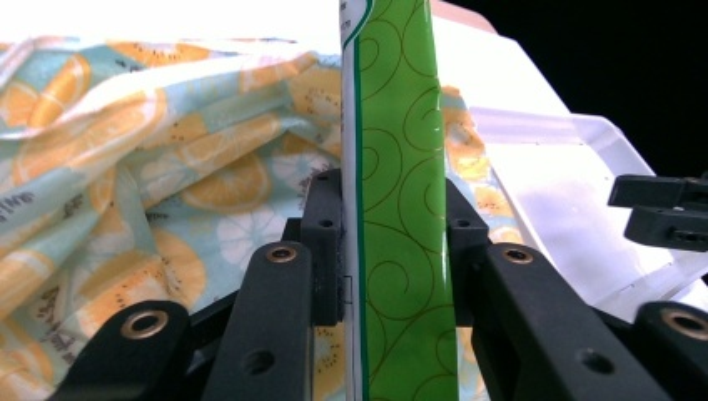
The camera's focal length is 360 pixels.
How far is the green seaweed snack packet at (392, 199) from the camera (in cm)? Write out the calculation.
True size ≈ 2.2 cm
Opposite edges: (345, 201), (443, 198)
Size in the image = √((443 − 345)² + (201 − 198)²) = 98 px
Depth = focal length × true size / size in the image = 360 × 2.2 / 98 = 8.1 cm
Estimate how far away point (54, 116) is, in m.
0.143
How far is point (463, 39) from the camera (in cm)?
49.2
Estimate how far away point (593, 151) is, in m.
0.499
